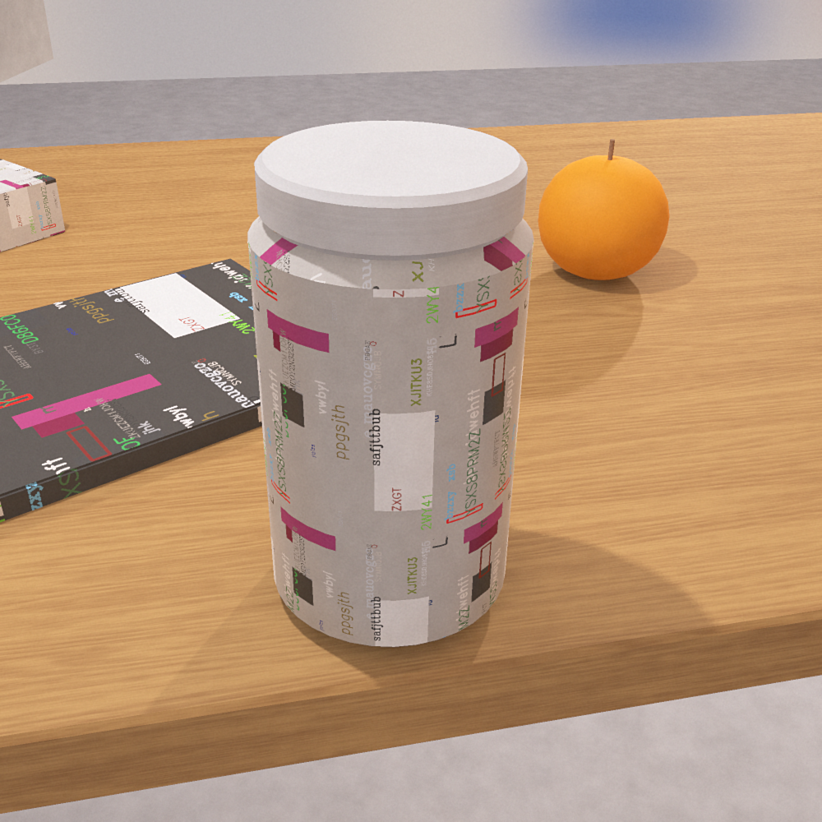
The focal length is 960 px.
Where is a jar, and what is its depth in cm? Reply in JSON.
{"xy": [390, 371], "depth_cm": 22.7}
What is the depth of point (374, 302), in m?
0.22
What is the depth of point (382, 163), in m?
0.23
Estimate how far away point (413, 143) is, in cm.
24.5
